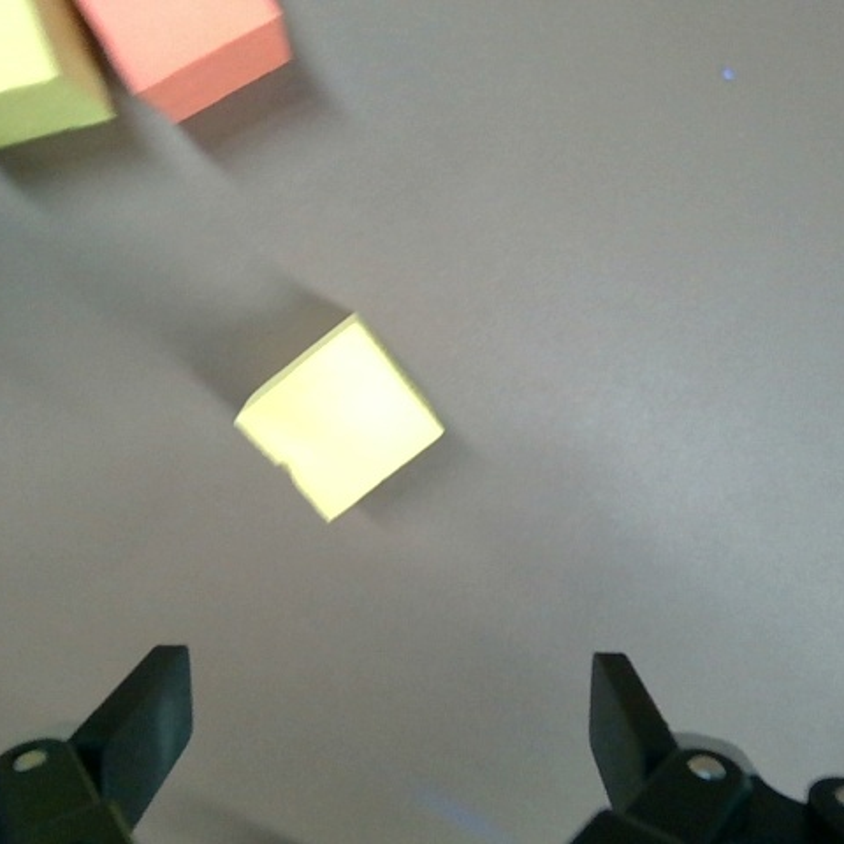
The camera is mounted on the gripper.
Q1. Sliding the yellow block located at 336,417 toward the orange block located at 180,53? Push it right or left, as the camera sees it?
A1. left

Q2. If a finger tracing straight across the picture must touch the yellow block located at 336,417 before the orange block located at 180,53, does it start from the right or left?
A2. right

